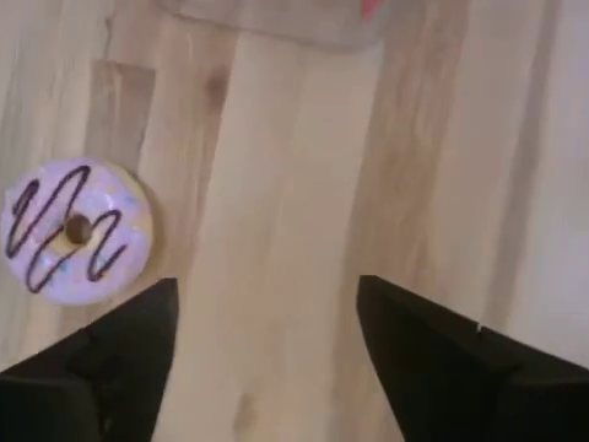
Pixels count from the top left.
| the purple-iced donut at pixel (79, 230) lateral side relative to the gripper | Left. |
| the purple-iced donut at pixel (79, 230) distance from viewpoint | 0.222 m. |
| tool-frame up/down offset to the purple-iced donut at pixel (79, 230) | Down: 0.023 m. |
